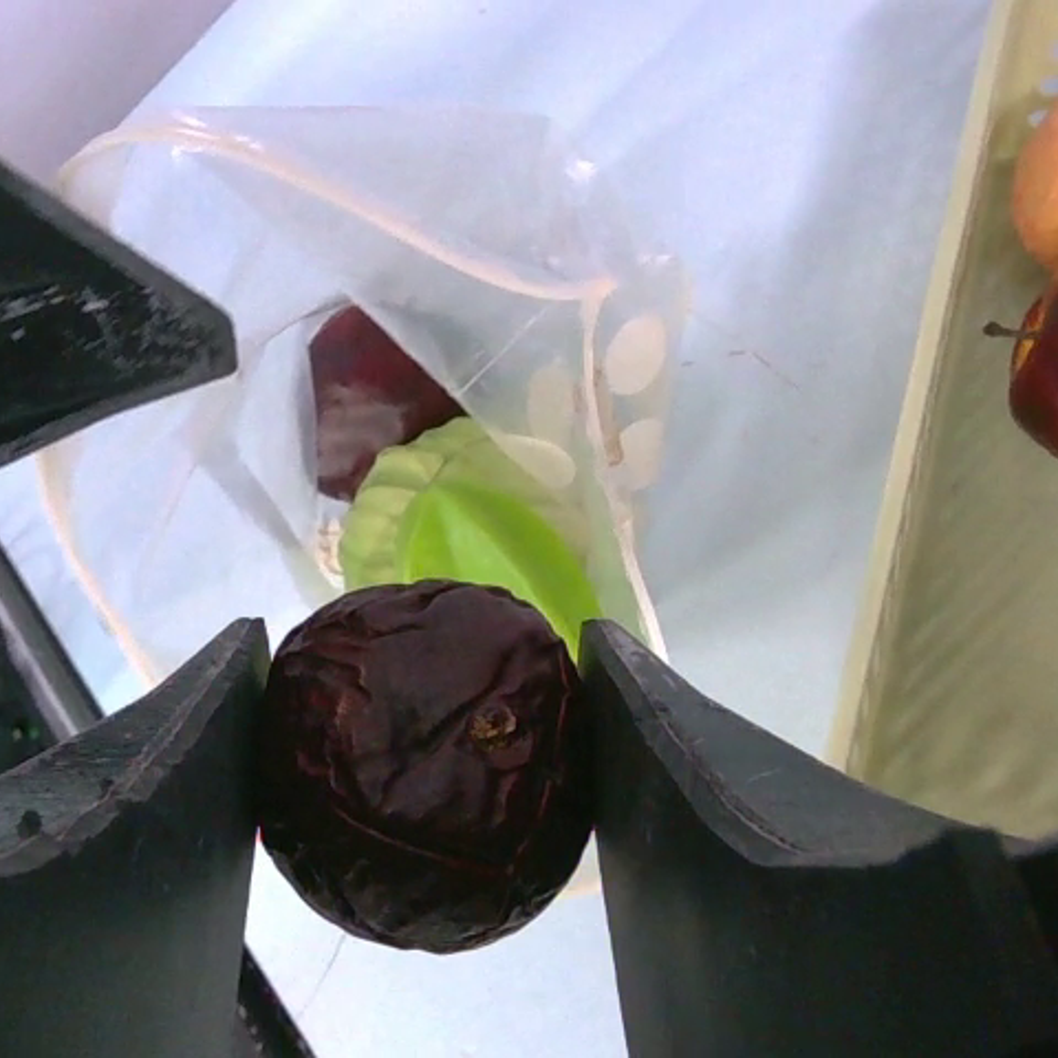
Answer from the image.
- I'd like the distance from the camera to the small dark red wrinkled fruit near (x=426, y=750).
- approximately 115 mm
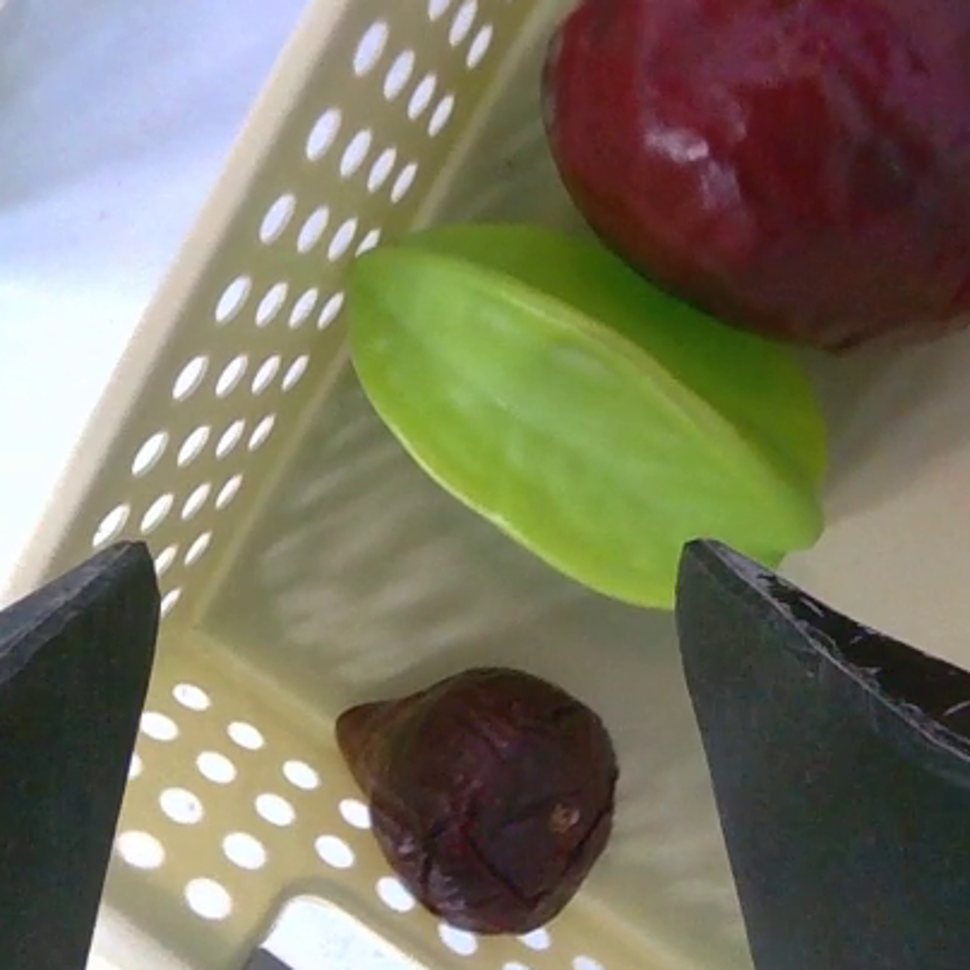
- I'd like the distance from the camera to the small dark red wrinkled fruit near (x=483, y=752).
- approximately 198 mm
